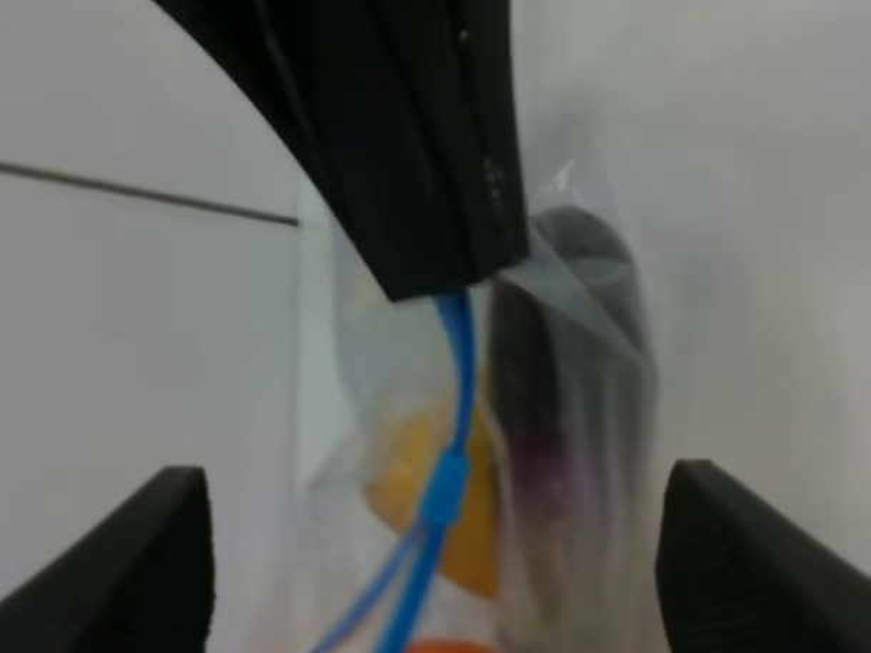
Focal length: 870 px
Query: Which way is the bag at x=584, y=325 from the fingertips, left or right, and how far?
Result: Right 46 millimeters
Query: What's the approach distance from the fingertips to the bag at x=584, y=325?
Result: About 133 millimeters
